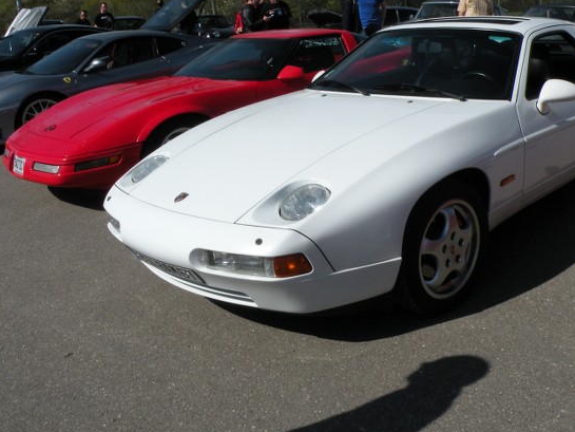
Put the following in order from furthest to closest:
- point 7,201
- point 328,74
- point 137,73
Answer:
point 137,73
point 7,201
point 328,74

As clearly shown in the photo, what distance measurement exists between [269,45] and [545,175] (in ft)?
10.4

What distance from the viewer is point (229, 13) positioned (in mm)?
29326

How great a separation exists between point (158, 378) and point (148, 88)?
11.4 feet

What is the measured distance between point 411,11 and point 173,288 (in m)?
14.8

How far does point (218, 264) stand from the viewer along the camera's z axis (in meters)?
2.84

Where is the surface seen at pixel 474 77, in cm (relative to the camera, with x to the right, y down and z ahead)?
(109, -81, 373)

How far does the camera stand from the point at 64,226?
4.96 m

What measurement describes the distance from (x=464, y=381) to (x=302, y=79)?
3.76 meters

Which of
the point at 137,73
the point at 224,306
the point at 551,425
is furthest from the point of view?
the point at 137,73

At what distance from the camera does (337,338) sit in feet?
10.2

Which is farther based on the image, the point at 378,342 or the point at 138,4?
the point at 138,4

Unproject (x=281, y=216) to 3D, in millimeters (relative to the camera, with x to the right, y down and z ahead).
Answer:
(-26, -1, 2808)

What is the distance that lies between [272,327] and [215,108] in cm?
274

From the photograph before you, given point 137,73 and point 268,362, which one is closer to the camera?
point 268,362

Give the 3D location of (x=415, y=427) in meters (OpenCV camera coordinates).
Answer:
(0.47, 0.78, 2.44)

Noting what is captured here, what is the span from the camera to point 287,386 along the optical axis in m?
2.77

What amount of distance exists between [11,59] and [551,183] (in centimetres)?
806

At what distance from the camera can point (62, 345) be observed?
10.7 ft

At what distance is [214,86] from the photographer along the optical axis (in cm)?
570

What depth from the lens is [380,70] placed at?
165 inches

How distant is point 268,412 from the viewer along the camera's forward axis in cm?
262

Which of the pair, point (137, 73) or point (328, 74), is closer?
point (328, 74)
